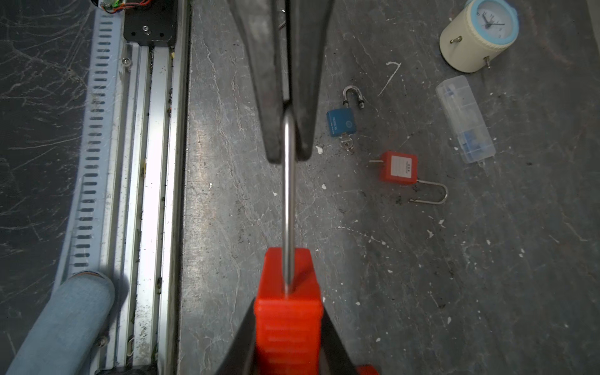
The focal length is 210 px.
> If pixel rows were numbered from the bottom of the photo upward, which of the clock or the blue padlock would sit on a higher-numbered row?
the clock
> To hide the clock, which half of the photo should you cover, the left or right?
right
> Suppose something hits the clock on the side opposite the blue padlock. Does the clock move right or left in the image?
left
